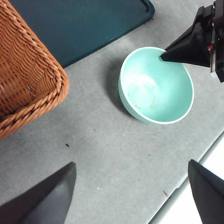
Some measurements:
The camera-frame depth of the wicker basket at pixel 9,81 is 0.285 meters.
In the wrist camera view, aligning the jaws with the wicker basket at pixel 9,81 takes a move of 0.162 meters to the left and 0.012 meters up.
